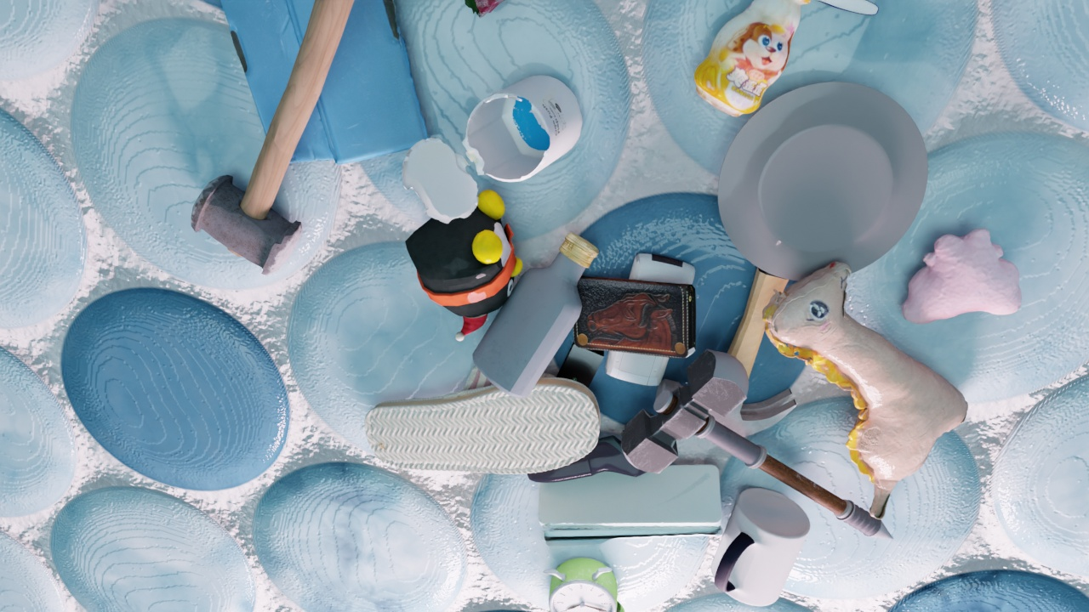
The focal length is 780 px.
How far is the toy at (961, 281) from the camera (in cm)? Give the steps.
Edges: (902, 304), (1020, 304)
Actual size: about 10.8 cm
Apparent size = 1020 - 902 = 118 px
Distance = focal length * actual size / apparent size = 780 * 10.8 / 118 = 71.4 cm
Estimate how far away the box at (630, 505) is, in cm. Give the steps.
Edges: (538, 504), (720, 499)
Actual size: about 20.3 cm
Apparent size = sqrt((720 - 538)^2 + (504 - 499)^2) = 182 px
Distance = focal length * actual size / apparent size = 780 * 20.3 / 182 = 87.0 cm
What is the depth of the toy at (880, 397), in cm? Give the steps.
Edges: (810, 273), (921, 465)
Actual size: about 21.1 cm
Apparent size = sqrt((921 - 810)^2 + (465 - 273)^2) = 222 px
Distance = focal length * actual size / apparent size = 780 * 21.1 / 222 = 74.1 cm
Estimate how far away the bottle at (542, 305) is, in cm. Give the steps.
Edges: (587, 241), (494, 386)
Actual size: about 16.7 cm
Apparent size = sqrt((587 - 494)^2 + (386 - 241)^2) = 172 px
Distance = focal length * actual size / apparent size = 780 * 16.7 / 172 = 75.7 cm
